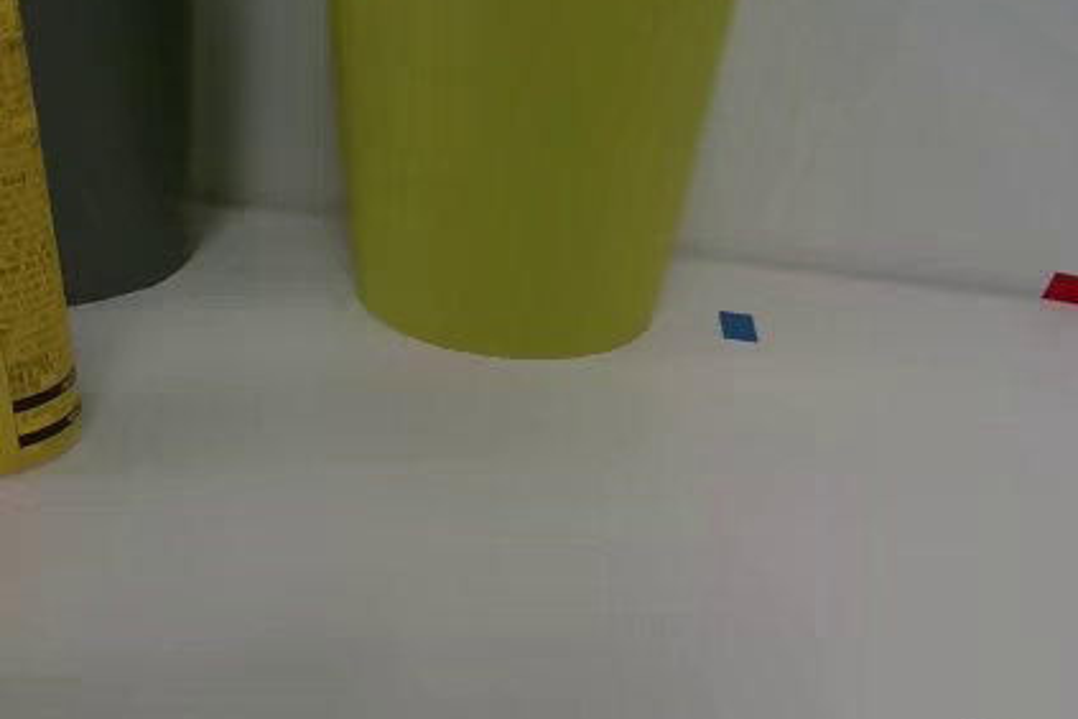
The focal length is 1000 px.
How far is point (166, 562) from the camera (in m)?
0.312
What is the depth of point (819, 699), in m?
0.300
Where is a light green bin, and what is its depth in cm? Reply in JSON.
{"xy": [533, 70], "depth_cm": 39.7}
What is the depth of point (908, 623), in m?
0.338
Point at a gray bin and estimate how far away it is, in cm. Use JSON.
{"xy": [87, 19], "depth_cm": 39.9}
